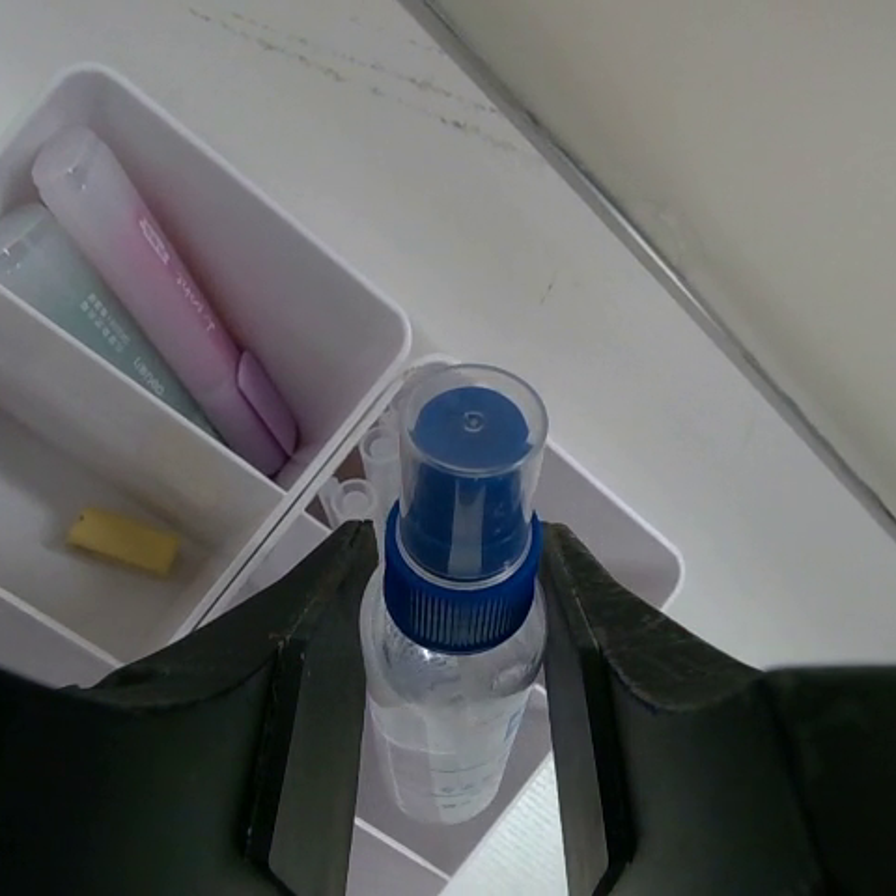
### Does the white organiser tray near column 357, row 318 appear to the left or to the right of the green highlighter near column 73, row 299 in the frame?
1. left
2. right
2

### Does the pink highlighter near column 167, row 280 have to shift right or left so it's in the horizontal middle of the photo?
1. left
2. right
2

### Does the width of the pink highlighter near column 167, row 280 fall short of 1.2 inches?
1. Yes
2. No
1

